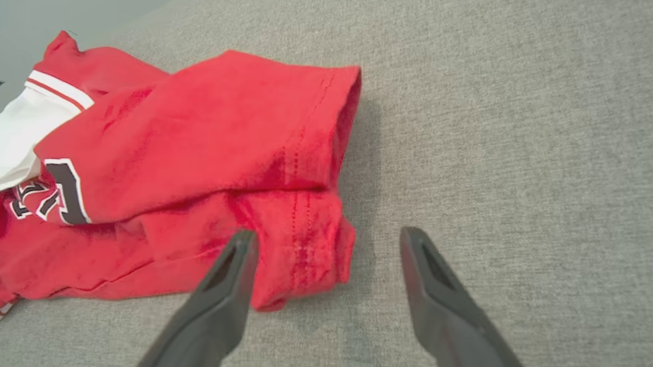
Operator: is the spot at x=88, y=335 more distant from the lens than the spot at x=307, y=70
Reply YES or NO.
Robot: YES
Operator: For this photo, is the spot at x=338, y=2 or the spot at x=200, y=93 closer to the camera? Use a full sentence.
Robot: Between the spot at x=200, y=93 and the spot at x=338, y=2, the nearer to the camera turns out to be the spot at x=200, y=93.
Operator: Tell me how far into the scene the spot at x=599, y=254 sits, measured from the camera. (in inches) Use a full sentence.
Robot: In camera coordinates, the spot at x=599, y=254 has a depth of 5.3 inches.
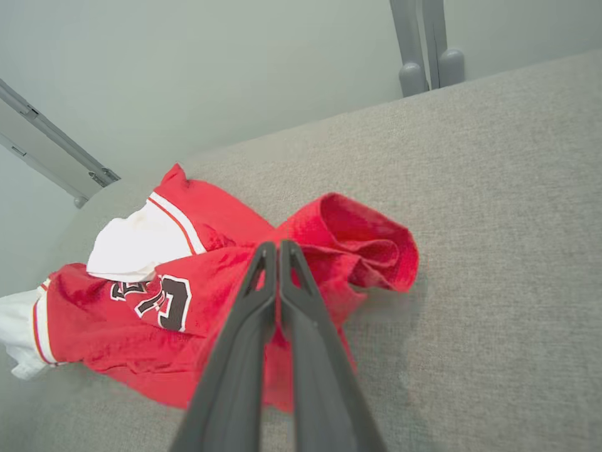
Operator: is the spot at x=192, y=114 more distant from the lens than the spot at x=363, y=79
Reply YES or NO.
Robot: YES
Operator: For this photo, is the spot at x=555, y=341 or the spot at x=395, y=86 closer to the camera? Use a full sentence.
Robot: Between the spot at x=395, y=86 and the spot at x=555, y=341, the nearer to the camera turns out to be the spot at x=555, y=341.
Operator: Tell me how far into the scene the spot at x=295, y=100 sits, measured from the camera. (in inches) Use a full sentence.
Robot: In camera coordinates, the spot at x=295, y=100 has a depth of 27.1 inches.
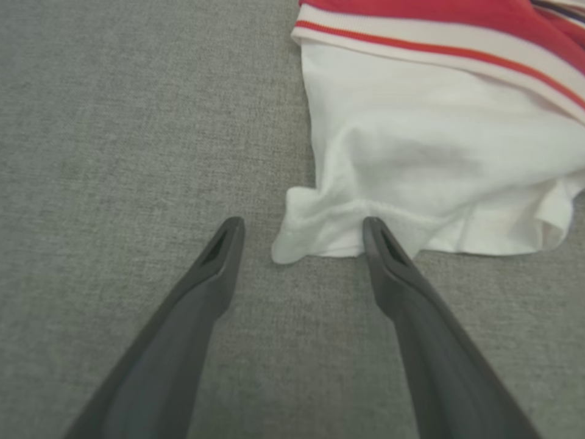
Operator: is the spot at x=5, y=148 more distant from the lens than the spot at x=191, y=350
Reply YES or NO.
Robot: YES
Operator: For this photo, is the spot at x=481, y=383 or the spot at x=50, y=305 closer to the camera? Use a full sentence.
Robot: Between the spot at x=50, y=305 and the spot at x=481, y=383, the nearer to the camera turns out to be the spot at x=481, y=383.
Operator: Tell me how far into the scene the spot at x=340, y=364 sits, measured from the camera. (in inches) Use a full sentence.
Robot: In camera coordinates, the spot at x=340, y=364 has a depth of 3.7 inches.
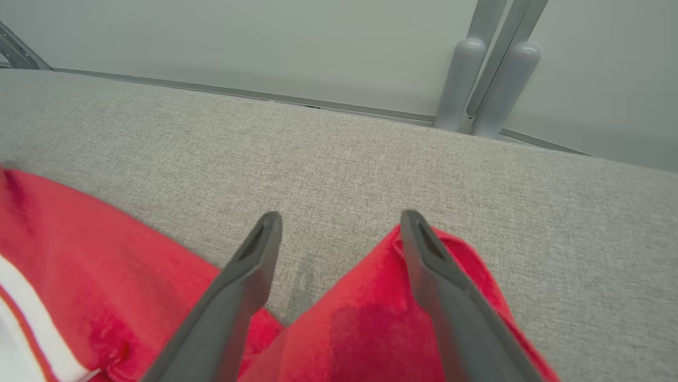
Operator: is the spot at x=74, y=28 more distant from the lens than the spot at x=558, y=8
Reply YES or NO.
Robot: YES
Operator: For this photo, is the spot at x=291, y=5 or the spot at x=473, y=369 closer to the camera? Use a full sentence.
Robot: Between the spot at x=473, y=369 and the spot at x=291, y=5, the nearer to the camera turns out to be the spot at x=473, y=369.
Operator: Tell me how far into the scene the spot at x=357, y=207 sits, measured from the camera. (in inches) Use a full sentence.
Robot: In camera coordinates, the spot at x=357, y=207 has a depth of 6.9 inches.
